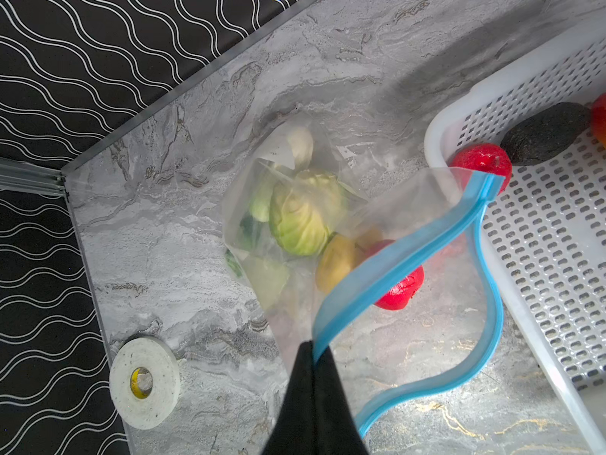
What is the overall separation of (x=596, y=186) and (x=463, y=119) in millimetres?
189

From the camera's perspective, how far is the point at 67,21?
32.8cm

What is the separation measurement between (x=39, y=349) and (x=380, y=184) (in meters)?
0.566

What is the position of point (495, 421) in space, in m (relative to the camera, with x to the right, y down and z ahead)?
(0.220, 0.205, 0.288)

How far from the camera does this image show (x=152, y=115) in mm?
448

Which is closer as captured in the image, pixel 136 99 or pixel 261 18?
pixel 261 18

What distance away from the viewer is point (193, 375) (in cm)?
39.8

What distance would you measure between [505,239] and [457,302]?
0.293 ft

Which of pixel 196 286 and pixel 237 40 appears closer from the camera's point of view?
pixel 196 286

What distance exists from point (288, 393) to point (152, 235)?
1.423 feet

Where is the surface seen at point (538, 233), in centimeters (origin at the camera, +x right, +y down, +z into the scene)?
(27.2, 0.6, 27.8)

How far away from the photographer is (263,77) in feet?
1.287

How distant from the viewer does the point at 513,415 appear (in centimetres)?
28.4

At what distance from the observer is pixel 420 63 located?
327mm

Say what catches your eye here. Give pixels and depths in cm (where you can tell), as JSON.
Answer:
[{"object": "light-blue zipper", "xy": [389, 264]}, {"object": "white radish", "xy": [300, 145], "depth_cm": 32.0}, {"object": "red fruit", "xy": [399, 293]}, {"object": "clear zip-top bag", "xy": [393, 205]}, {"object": "green cabbage", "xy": [302, 220], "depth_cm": 26.8}]

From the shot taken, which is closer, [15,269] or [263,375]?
[263,375]

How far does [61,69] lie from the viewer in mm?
375

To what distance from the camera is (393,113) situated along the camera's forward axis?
0.334 meters
